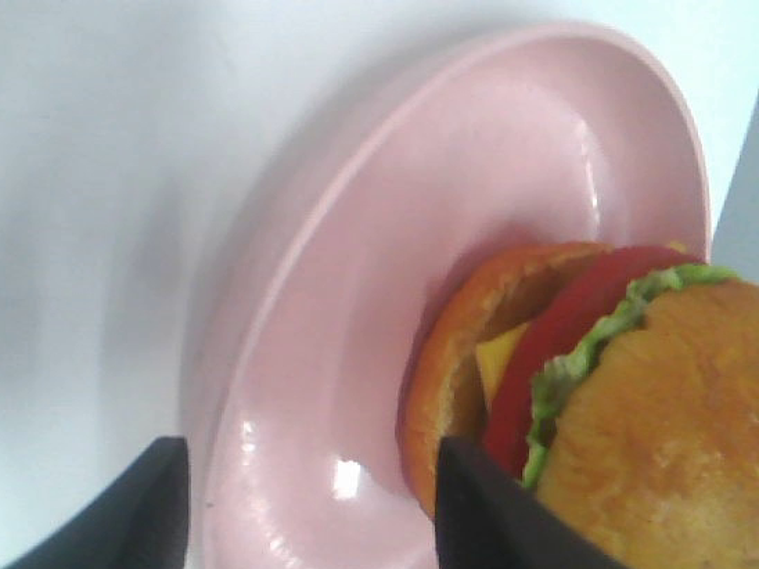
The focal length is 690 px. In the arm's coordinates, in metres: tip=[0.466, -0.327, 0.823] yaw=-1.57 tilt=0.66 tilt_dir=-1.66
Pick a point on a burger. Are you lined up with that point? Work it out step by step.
Burger: at (621, 417)
Going straight down, the gripper lands at: (159, 358)
Error right in the picture ≈ 0.076 m
Error up in the picture ≈ -0.008 m
Picture right, in the arm's axes = (cos(yaw), sin(yaw)) = (cos(-1.57), sin(-1.57)) = (0.001, -1.000)
Picture up, in the arm's axes = (-sin(yaw), cos(yaw)) = (1.000, 0.001)
Move = error right * picture right + error up * picture up = 0.076 * (0.001, -1.000) + (-0.008) * (1.000, 0.001) = (-0.008, -0.076) m
New position = tip + move = (0.466, -0.327) + (-0.008, -0.076) = (0.458, -0.403) m
Length of the move = sqrt((-0.008)^2 + (-0.076)^2) = 0.076 m
Lined up (within 0.02 m)? 0.076 >= 0.02, so no
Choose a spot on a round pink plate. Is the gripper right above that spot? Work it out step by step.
Round pink plate: at (344, 277)
Going straight down, the gripper lands at: (159, 358)
Error right in the picture ≈ 0.049 m
Error up in the picture ≈ 0.012 m
Picture right, in the arm's axes = (cos(yaw), sin(yaw)) = (cos(-1.57), sin(-1.57)) = (0.001, -1.000)
Picture up, in the arm's axes = (-sin(yaw), cos(yaw)) = (1.000, 0.001)
Move = error right * picture right + error up * picture up = 0.049 * (0.001, -1.000) + 0.012 * (1.000, 0.001) = (0.012, -0.049) m
New position = tip + move = (0.466, -0.327) + (0.012, -0.049) = (0.478, -0.376) m
Length of the move = sqrt(0.012^2 + (-0.049)^2) = 0.050 m
Lined up (within 0.02 m)? 0.050 >= 0.02, so no
